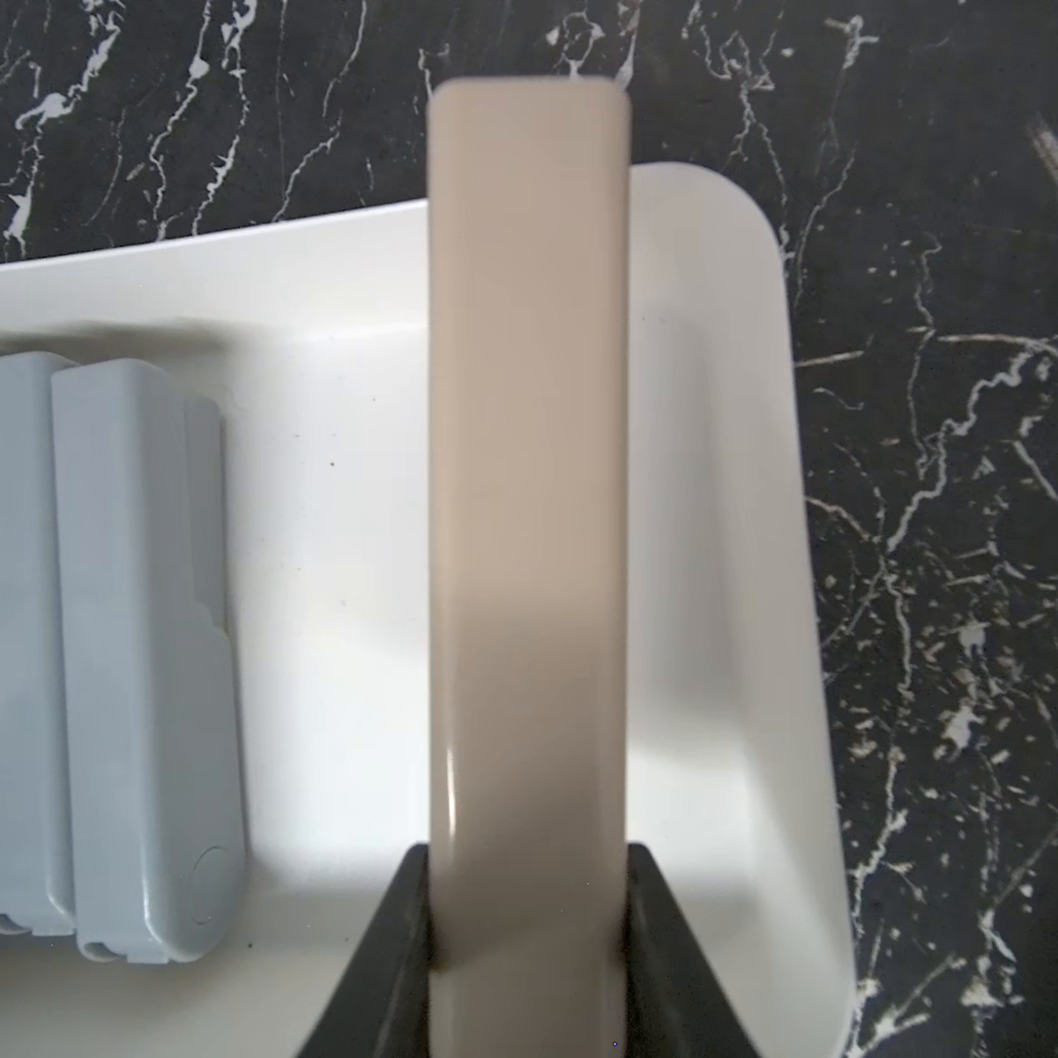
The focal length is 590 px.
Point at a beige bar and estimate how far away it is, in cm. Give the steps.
Location: (528, 145)
Endpoints: (431, 568), (625, 568)
Span in the image = 625 - 431 = 194 px
Real span ≈ 2.4 cm
Distance = focal length · real span / span in the image = 590 · 2.4 / 194 = 7.3 cm
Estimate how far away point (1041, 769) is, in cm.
14.9
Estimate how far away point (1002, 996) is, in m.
0.14
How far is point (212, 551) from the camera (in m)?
0.17
